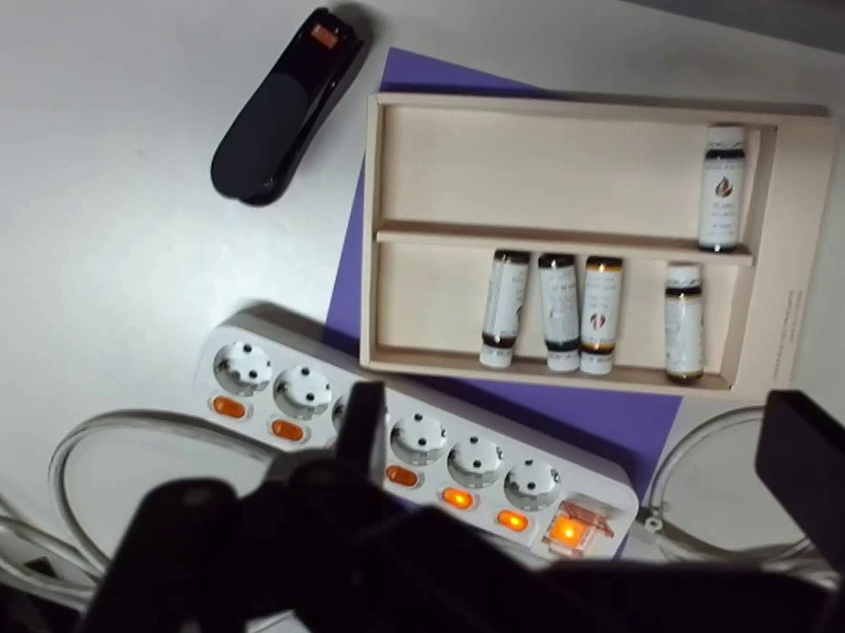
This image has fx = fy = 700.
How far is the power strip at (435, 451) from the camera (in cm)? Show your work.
Real size: about 31.4 cm
Opposite edges: (202, 356), (627, 530)
Size in the image = sqrt((627 - 202)^2 + (530 - 356)^2) = 459 px
Depth = focal length * real size / size in the image = 700 * 31.4 / 459 = 47.9 cm
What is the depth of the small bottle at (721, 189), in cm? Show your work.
Real size: about 7.7 cm
Opposite edges: (717, 251), (727, 126)
Size in the image = sqrt((727 - 717)^2 + (251 - 126)^2) = 125 px
Depth = focal length * real size / size in the image = 700 * 7.7 / 125 = 43.1 cm
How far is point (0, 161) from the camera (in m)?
0.468
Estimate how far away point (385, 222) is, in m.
0.466
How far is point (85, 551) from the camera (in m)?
0.541
